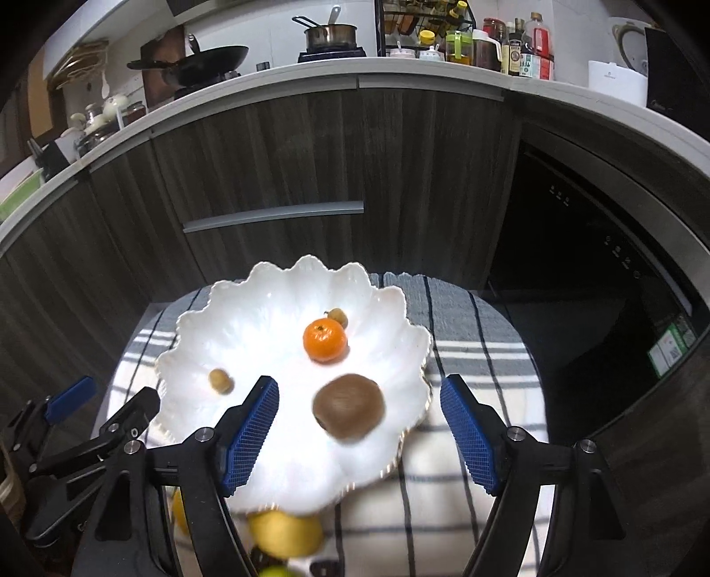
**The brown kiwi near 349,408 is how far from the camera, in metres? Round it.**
Around 0.21m.

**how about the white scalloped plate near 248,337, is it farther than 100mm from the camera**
yes

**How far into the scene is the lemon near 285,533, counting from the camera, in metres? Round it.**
0.14m, roughly.

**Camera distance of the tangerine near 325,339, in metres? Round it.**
It's about 0.28m away.

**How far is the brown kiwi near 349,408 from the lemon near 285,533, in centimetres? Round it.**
Just about 12cm.

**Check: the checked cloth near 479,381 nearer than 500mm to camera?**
yes

